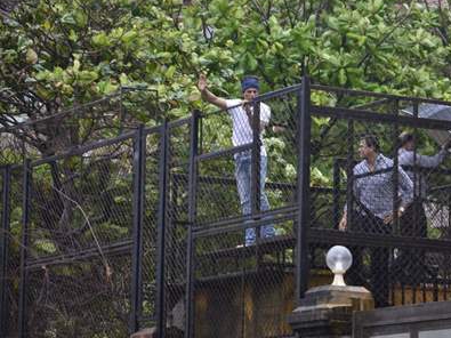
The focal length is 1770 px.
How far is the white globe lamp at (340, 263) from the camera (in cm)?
1469.5
